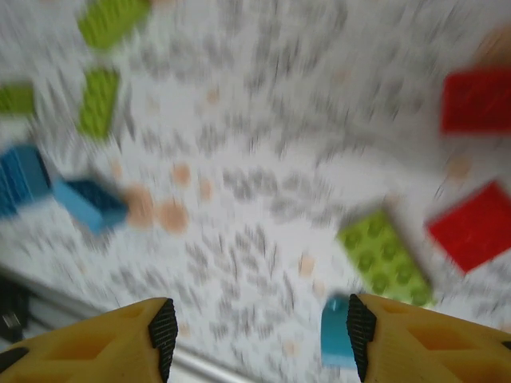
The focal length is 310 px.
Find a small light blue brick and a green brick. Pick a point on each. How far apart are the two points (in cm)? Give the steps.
Small light blue brick: pixel (335, 335), depth ≈ 19.4 cm
Green brick: pixel (383, 255), depth ≈ 18.8 cm
Difference in the image plane ≈ 5.8 cm
Depth difference = 19.4 − 18.8 = 0.6 cm
Straight-line distance = √(difference in the image plane² + depth difference²) = √(5.8² + 0.6²) = 5.8 cm
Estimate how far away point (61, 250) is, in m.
0.330
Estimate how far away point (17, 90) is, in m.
0.311
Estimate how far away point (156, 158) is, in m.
0.272
